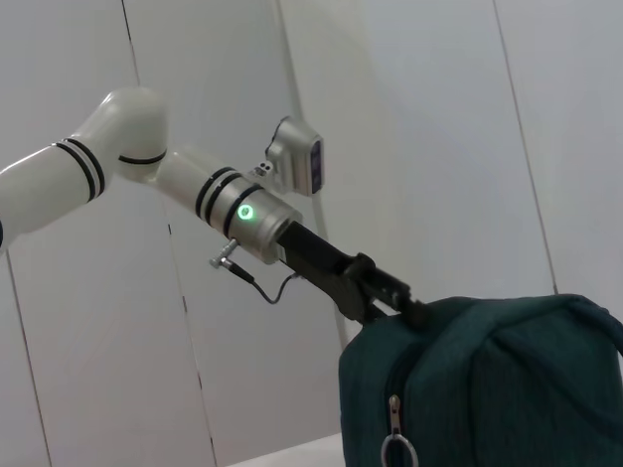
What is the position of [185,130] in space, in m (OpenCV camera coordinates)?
(-0.317, -0.258, 1.518)

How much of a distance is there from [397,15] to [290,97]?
0.616 meters

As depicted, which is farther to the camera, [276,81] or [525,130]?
[276,81]

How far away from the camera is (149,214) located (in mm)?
1503

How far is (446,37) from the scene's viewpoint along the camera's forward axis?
0.850 metres

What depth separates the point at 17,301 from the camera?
1.461 meters

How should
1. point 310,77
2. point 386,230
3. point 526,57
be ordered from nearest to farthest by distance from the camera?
point 526,57
point 386,230
point 310,77

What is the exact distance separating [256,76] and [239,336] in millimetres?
667

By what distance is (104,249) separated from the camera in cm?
148.8

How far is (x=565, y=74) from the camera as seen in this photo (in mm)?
654

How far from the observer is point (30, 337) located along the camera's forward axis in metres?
1.466

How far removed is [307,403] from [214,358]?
26.9 centimetres

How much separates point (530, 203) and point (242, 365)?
3.215ft

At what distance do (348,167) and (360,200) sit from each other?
0.083 meters

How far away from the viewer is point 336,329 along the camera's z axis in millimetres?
1562

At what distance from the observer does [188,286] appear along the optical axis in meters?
1.516

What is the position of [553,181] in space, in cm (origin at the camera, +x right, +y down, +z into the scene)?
(28.2, -6.1, 70.2)

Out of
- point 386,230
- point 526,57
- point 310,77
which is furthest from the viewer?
point 310,77

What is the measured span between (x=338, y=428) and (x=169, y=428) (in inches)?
16.83

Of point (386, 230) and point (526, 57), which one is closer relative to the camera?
point (526, 57)

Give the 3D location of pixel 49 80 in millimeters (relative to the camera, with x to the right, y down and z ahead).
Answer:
(-632, -368, 1472)

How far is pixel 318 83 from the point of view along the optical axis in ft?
4.520

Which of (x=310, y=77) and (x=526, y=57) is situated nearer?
(x=526, y=57)
